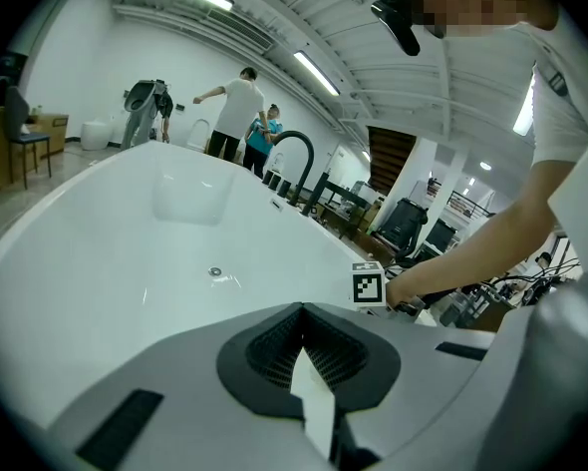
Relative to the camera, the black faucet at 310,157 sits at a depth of 58.3 centimeters.
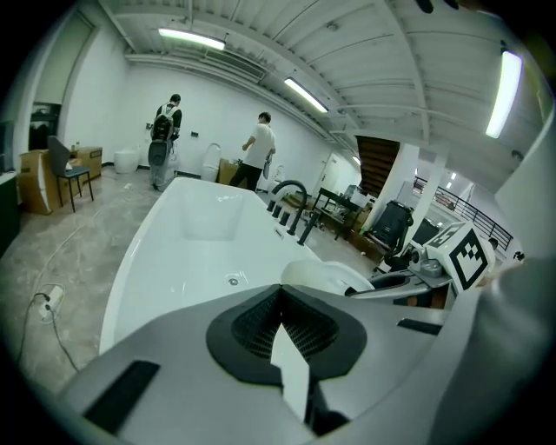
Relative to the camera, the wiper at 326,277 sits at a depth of 17.6 centimeters.
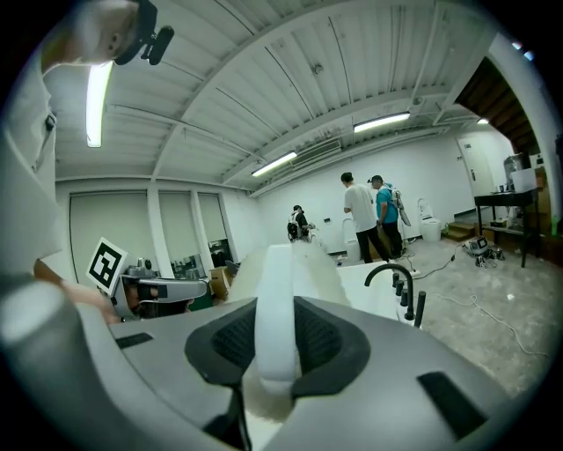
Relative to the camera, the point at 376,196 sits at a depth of 223.2 centimeters.
